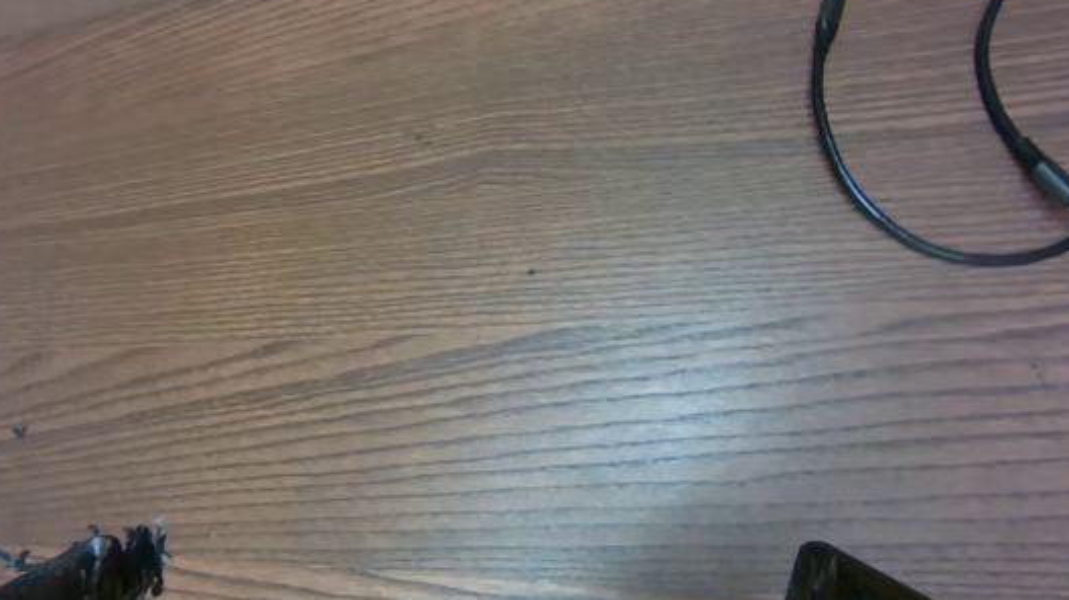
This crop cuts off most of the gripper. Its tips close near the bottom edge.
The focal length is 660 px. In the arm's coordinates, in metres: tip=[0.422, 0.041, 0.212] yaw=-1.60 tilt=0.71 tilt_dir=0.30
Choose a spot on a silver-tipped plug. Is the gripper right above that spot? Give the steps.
Silver-tipped plug: at (1055, 179)
Where the gripper would land: (603, 518)
Offset right in the picture ≈ 0.191 m
Offset up in the picture ≈ 0.139 m
Picture right, in the arm's axes = (cos(yaw), sin(yaw)) = (cos(-1.60), sin(-1.60)) = (-0.029, -1.000)
Picture up, in the arm's axes = (-sin(yaw), cos(yaw)) = (1.000, -0.029)
Move = offset right * picture right + offset up * picture up = 0.191 * (-0.029, -1.000) + 0.139 * (1.000, -0.029) = (0.133, -0.195) m
New position = tip + move = (0.422, 0.041) + (0.133, -0.195) = (0.555, -0.154) m
Distance to move = sqrt(0.133^2 + (-0.195)^2) = 0.236 m
Lined up (within 0.02 m)? 0.236 >= 0.02, so no
